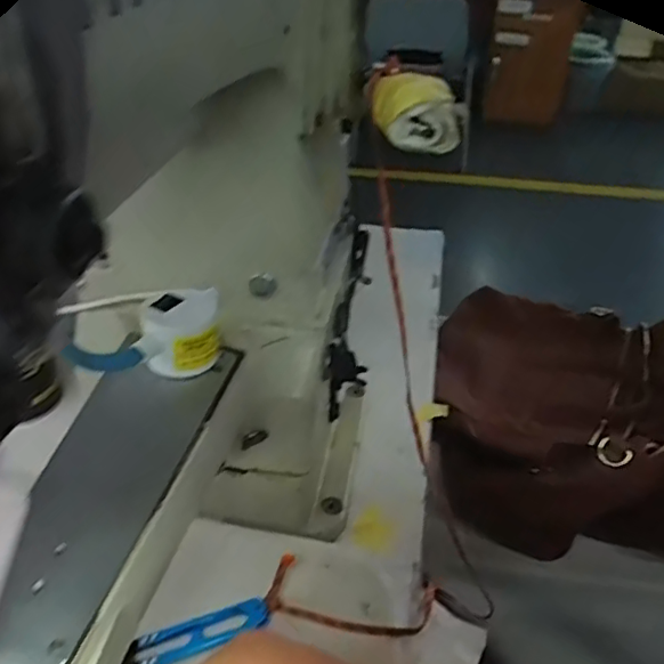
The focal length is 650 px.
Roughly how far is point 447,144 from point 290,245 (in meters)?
0.10

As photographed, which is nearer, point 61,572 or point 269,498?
point 61,572

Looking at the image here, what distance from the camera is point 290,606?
37.0cm

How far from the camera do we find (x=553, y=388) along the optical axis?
0.76 metres

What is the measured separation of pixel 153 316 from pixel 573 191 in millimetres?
2743

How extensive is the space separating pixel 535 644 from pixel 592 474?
0.22 metres

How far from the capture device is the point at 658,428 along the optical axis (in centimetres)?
72.2

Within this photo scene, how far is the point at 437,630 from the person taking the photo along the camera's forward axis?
39.6 centimetres

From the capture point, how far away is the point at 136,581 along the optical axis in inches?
9.74

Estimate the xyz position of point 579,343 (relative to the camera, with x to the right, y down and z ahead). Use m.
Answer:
(0.310, 0.015, 0.817)

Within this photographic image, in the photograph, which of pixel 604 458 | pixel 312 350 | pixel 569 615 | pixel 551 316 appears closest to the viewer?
pixel 312 350

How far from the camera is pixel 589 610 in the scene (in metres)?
0.68

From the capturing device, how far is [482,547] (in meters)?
0.69

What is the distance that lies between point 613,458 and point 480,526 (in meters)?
0.15

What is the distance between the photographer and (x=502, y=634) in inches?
28.25

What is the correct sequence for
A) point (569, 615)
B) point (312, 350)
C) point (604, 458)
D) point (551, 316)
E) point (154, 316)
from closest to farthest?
point (154, 316), point (312, 350), point (604, 458), point (569, 615), point (551, 316)

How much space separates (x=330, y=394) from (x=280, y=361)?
110 mm

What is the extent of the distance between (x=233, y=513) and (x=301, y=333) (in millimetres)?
150

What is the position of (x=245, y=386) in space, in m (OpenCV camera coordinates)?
(-0.045, 0.028, 0.338)

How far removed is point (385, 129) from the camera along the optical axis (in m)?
0.30

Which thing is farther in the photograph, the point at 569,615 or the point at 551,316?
the point at 551,316

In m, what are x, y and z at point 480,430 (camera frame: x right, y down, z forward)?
(0.158, 0.105, 0.691)

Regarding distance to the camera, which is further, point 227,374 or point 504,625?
point 504,625
